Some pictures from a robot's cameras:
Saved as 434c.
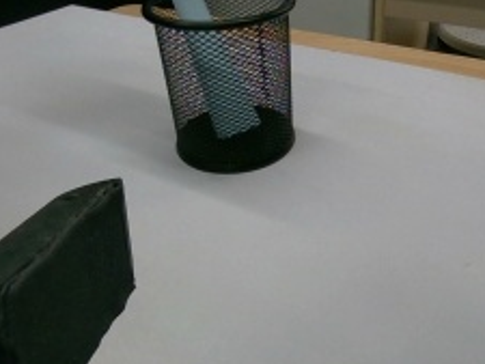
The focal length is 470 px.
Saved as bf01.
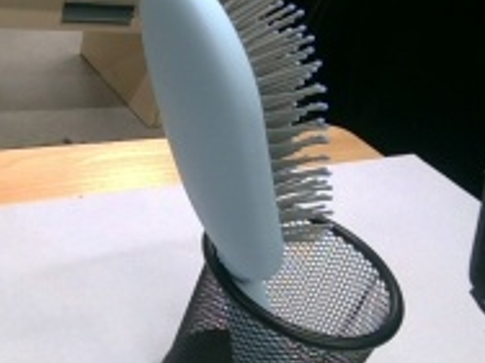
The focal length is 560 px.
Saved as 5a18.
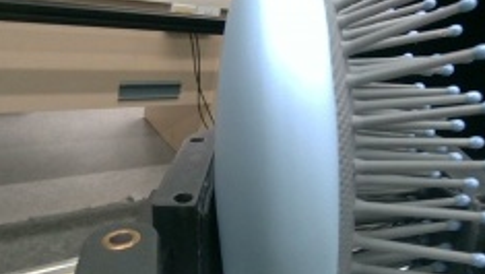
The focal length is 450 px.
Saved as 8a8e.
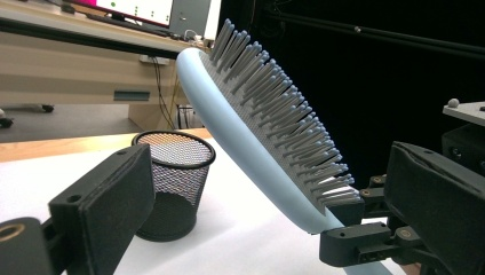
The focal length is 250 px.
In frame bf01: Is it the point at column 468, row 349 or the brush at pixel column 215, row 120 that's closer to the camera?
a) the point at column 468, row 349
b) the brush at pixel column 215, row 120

b

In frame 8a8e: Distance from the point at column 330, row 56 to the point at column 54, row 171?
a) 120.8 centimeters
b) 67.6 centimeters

a

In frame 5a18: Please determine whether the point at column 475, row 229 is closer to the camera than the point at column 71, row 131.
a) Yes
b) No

a

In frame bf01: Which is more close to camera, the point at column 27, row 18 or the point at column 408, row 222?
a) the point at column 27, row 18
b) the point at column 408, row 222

b

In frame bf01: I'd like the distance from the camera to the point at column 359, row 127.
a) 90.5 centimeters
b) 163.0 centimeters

b

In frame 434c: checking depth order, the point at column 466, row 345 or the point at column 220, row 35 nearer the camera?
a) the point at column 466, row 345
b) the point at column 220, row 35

a

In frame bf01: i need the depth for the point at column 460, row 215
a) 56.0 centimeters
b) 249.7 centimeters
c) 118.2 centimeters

a

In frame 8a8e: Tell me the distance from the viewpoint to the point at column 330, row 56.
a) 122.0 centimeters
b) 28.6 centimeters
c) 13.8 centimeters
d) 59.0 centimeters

a

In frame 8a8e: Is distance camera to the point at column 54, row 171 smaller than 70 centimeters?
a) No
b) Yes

b

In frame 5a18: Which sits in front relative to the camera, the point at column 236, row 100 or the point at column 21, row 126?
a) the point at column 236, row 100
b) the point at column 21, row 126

a

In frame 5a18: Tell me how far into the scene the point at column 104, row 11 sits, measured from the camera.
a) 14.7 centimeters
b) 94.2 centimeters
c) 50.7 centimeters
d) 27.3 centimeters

b

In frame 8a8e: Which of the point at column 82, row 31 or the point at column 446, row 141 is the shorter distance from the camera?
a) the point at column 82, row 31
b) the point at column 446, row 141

b

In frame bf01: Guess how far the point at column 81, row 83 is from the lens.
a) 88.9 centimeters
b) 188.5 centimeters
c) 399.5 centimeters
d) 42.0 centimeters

b

